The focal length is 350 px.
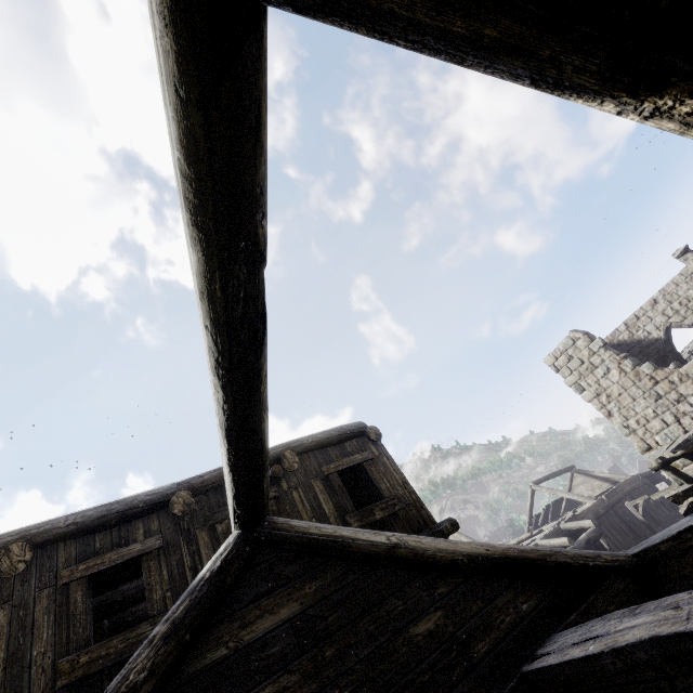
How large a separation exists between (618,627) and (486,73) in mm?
3873

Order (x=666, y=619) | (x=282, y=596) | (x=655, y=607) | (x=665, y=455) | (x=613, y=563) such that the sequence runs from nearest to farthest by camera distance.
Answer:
(x=666, y=619) < (x=655, y=607) < (x=282, y=596) < (x=613, y=563) < (x=665, y=455)

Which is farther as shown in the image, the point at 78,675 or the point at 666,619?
the point at 78,675

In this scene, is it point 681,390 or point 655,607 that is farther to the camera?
point 681,390

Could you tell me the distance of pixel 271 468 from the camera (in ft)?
23.7

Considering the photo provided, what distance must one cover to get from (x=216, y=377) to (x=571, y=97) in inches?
97.0

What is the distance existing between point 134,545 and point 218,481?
158 centimetres

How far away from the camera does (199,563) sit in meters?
5.74

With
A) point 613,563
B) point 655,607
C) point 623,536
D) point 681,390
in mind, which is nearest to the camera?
point 655,607

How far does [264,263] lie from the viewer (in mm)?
2176

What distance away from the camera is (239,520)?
389cm

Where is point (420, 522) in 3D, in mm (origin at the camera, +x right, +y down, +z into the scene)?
(1586, 3763, 7410)

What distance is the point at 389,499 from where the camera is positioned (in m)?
7.46

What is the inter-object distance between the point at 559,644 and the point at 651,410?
13.1 metres

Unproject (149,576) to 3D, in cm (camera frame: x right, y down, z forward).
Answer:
(-308, 360, 543)

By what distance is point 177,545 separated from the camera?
5.86 meters

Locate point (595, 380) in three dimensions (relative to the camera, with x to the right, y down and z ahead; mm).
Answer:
(10046, 1379, 14008)

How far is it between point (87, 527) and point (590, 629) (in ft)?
22.6

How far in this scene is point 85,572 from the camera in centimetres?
520

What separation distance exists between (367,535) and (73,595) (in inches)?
178

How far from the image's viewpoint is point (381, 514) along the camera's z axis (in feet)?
23.5

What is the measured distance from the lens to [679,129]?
1376 mm

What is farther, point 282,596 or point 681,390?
point 681,390
